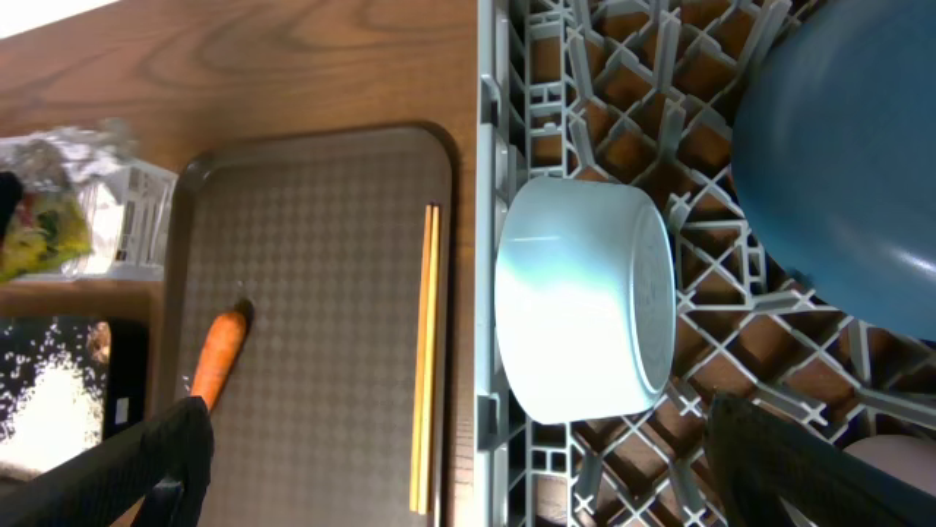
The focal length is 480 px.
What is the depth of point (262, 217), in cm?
45.0
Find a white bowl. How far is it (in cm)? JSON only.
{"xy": [582, 271], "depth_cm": 17.8}
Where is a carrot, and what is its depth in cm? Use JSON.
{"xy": [228, 327], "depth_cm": 42.6}
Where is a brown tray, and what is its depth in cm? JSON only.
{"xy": [300, 210], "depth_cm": 43.7}
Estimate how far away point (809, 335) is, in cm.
29.2
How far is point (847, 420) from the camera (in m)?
0.273
